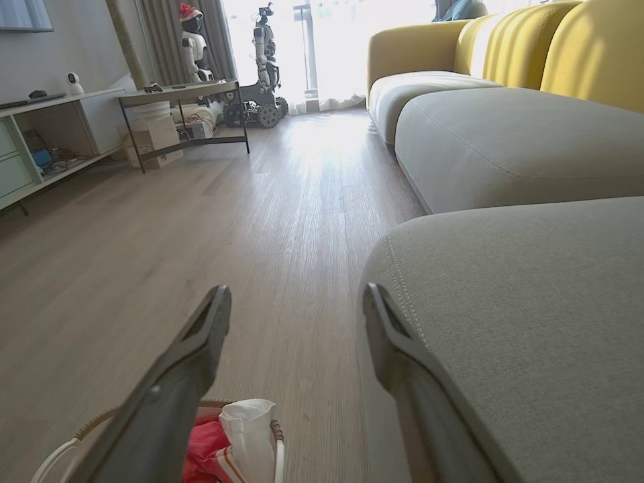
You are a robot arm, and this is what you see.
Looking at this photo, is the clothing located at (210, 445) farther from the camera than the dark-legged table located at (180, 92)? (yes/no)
No
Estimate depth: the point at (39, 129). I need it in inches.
Approximately 76.0 in
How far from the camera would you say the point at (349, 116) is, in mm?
Approximately 3327 mm
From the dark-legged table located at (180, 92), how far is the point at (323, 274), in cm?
Approximately 172.4 cm
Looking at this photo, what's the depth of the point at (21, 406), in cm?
Approximately 65.7 cm
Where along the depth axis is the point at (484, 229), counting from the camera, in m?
Approximately 0.433 m
